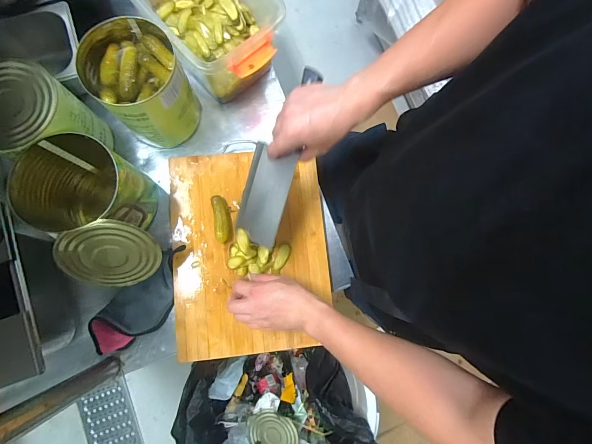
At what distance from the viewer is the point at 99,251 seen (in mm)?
497

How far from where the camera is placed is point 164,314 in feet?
1.947

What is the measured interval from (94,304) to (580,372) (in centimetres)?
69.3

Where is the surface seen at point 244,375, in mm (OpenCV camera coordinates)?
(-144, 428, 884)

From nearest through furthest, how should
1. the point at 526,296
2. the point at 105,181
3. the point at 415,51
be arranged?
the point at 526,296 < the point at 415,51 < the point at 105,181

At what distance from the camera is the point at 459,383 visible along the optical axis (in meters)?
0.368

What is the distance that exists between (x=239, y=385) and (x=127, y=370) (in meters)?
0.364

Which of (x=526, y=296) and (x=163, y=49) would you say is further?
(x=163, y=49)

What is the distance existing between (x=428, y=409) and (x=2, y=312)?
1.892 ft

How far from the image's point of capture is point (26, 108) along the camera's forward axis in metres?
0.481

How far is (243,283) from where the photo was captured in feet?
1.757

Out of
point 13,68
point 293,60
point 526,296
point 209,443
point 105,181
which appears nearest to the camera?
point 526,296

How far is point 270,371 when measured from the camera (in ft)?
3.112

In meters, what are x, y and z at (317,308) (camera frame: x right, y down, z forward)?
(0.034, 0.133, 0.492)

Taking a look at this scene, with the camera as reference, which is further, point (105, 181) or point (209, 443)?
point (209, 443)

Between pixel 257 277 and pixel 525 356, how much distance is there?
1.310 ft

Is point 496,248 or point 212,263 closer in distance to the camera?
point 496,248

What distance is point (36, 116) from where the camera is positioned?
0.481 meters

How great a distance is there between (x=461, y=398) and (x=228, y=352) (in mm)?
397

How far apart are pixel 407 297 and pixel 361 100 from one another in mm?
259

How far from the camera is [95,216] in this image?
0.611 m

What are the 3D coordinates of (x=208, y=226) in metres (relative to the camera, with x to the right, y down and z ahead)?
(-0.172, 0.009, 0.623)

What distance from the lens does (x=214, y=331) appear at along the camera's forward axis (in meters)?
0.595
